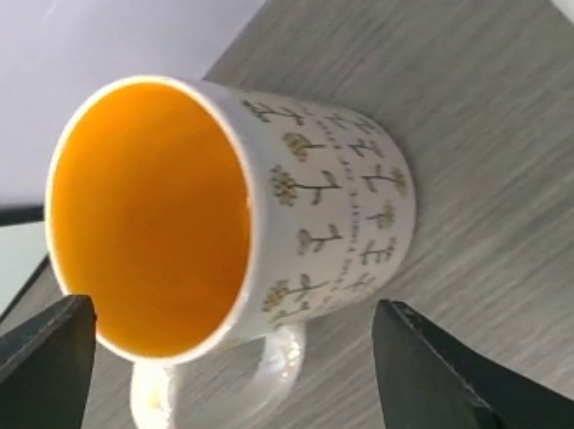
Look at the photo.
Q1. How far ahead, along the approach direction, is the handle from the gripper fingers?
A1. That'd be 2 cm.

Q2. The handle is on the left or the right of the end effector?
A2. Pretty sure it's left.

